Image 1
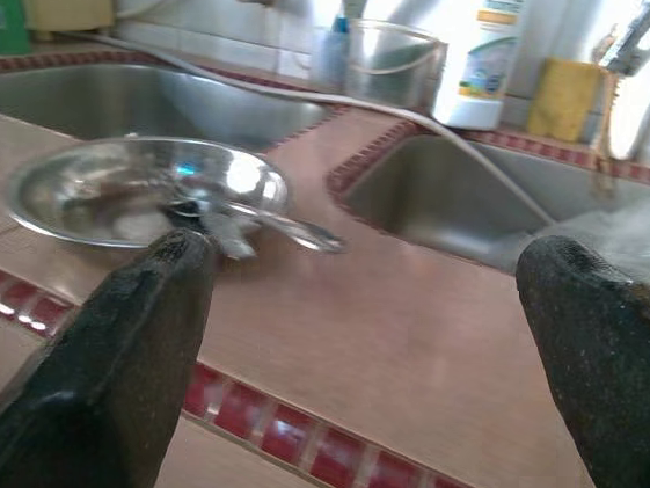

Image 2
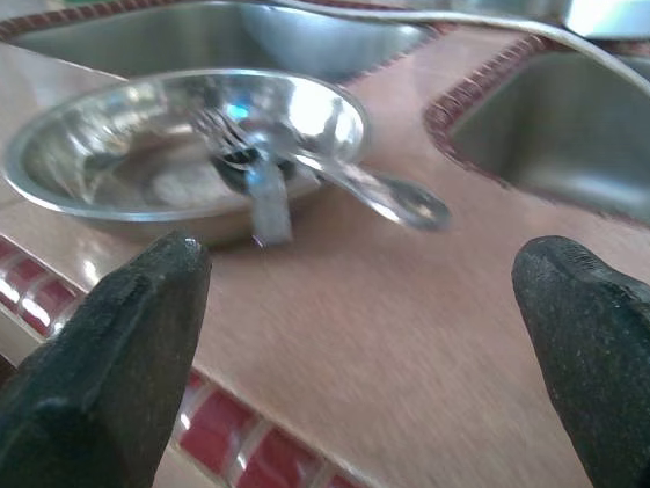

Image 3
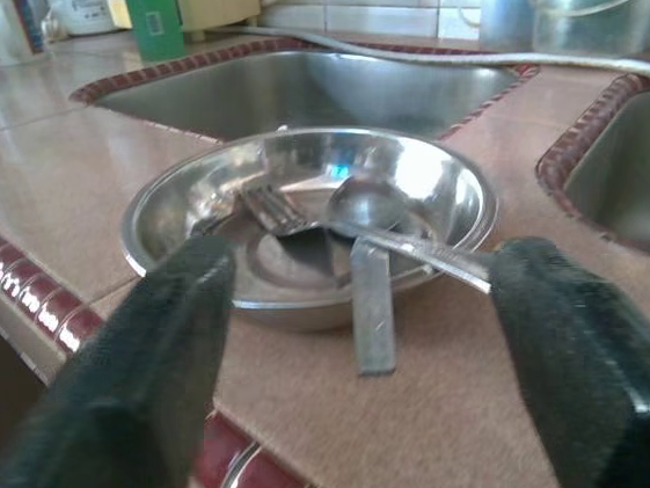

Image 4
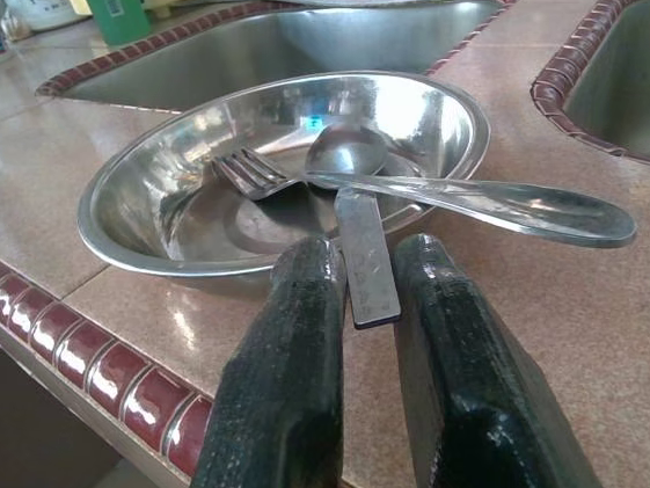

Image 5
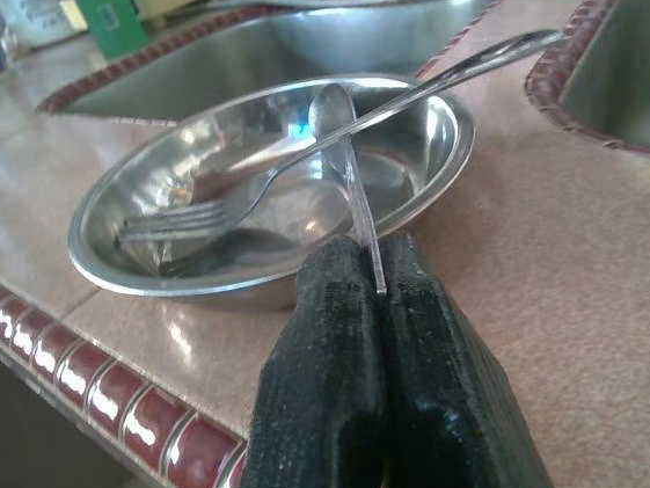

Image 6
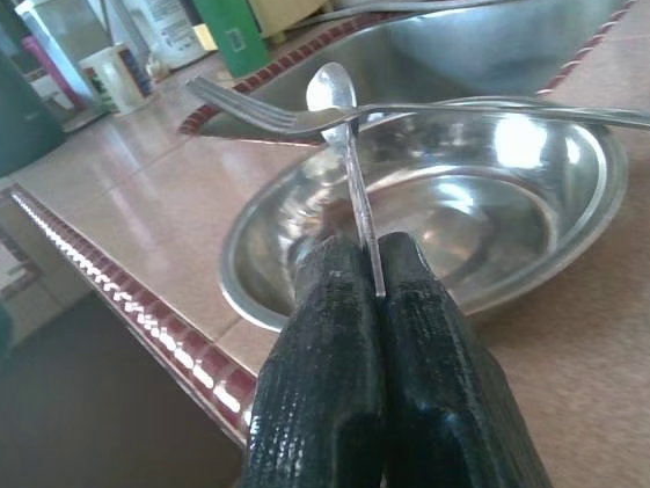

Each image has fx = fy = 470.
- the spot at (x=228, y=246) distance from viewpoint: 18.8 cm.
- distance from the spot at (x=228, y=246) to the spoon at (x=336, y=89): 7.6 cm.
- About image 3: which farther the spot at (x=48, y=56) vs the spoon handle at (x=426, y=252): The spot at (x=48, y=56).
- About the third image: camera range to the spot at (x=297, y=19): 73.7 cm.
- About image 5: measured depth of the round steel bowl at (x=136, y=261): 17.7 cm.
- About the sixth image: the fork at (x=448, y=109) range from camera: 19.9 cm.
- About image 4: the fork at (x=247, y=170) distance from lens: 21.3 cm.
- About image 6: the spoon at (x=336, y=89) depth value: 18.3 cm.
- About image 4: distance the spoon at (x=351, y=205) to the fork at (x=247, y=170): 9.9 cm.
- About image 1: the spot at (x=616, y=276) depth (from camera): 7.8 cm.
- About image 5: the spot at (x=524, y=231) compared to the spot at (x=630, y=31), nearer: The spot at (x=524, y=231).
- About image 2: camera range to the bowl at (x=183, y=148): 23.7 cm.
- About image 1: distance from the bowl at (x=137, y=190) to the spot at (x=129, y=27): 64.2 cm.
